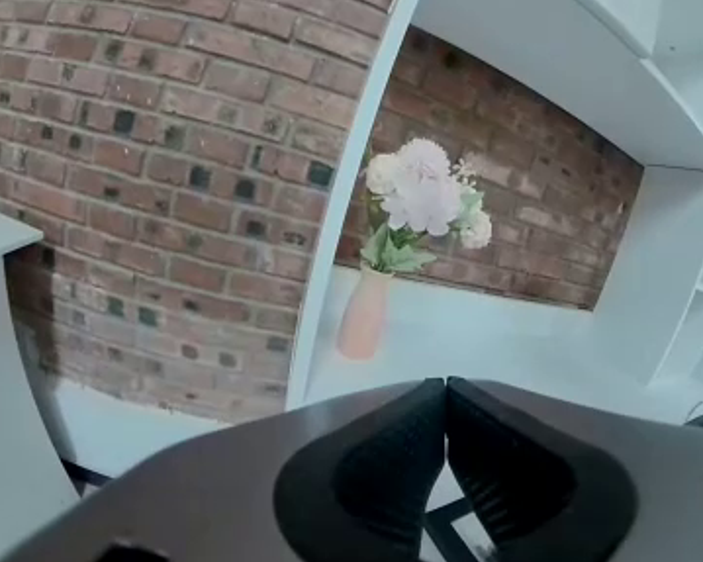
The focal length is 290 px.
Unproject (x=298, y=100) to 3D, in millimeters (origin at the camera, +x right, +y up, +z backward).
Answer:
(-106, 302, -466)

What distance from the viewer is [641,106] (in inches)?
10.56

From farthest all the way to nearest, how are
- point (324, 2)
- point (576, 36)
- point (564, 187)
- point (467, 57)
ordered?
1. point (564, 187)
2. point (467, 57)
3. point (324, 2)
4. point (576, 36)

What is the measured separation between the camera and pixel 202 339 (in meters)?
0.63

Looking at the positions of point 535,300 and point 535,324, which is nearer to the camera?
point 535,324

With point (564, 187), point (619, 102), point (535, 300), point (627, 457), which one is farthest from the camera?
point (535, 300)

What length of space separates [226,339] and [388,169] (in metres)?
0.52

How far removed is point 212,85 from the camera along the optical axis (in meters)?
0.45

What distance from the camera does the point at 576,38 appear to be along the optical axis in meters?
0.22

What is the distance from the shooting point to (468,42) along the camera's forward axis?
0.35 meters

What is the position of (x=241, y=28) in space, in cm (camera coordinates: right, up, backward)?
(-21.8, 41.2, -41.0)

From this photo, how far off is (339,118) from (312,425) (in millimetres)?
510

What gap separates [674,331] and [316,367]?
0.69 m

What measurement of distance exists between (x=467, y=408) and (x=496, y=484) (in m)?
0.03

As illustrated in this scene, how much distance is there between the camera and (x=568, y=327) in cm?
61.8

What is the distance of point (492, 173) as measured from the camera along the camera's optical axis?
535mm

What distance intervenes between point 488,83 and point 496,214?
282mm

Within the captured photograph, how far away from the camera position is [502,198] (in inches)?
22.03

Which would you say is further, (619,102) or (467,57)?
(467,57)

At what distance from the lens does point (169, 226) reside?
0.54m

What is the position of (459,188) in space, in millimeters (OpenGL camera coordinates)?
(113, 99, -293)

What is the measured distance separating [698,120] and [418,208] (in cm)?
50.0

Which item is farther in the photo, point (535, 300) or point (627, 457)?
point (535, 300)
